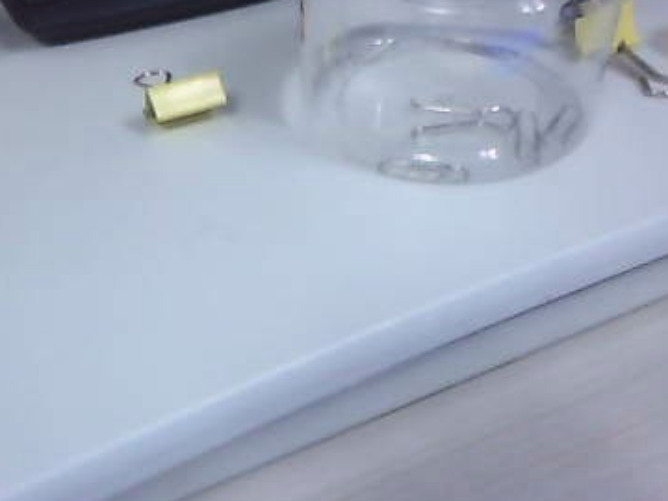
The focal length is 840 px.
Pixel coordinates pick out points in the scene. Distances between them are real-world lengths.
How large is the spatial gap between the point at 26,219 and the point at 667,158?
20.0cm

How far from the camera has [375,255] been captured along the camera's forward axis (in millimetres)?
238

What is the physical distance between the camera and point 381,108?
26.4cm

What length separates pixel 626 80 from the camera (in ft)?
1.031

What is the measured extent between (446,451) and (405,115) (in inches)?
4.08

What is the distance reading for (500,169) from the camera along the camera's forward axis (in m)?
0.268

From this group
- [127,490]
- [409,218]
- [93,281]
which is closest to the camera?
[127,490]

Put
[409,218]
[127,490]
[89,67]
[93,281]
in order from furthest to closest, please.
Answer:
1. [89,67]
2. [409,218]
3. [93,281]
4. [127,490]

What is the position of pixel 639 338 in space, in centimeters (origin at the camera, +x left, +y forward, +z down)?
(-10.4, 29.6, 3.0)

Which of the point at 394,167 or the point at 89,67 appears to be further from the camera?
the point at 89,67

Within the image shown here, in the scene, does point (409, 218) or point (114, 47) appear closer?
point (409, 218)

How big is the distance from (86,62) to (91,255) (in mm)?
117

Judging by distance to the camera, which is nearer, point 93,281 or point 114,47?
point 93,281

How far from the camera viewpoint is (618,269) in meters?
0.253

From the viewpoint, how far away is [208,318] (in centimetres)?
21.7

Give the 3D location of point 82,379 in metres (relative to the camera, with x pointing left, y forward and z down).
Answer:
(0.061, 0.200, 0.031)

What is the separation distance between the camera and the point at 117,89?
12.09 inches

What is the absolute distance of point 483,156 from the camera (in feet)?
0.884

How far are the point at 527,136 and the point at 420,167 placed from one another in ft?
0.114

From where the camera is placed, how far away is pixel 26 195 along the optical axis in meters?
0.257

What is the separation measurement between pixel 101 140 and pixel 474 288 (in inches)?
5.36

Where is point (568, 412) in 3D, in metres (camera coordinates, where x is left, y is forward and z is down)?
(-0.074, 0.271, 0.052)
